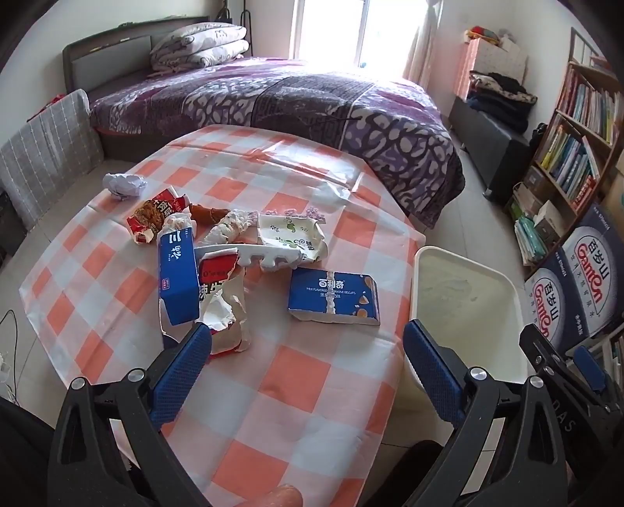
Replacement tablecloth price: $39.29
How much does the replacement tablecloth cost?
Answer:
$39.29
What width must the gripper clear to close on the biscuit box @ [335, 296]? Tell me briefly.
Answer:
Close to 0.059 m.
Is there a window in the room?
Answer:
Yes, behind the bed.
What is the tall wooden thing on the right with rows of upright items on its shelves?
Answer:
It is a bookcase filled with books.
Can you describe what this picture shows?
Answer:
Black grippers with blue pads are held near a table with a checked cloth, on which boxes and crumpled wrappers lie, in a bedroom with a bed, a bin and a bookcase.
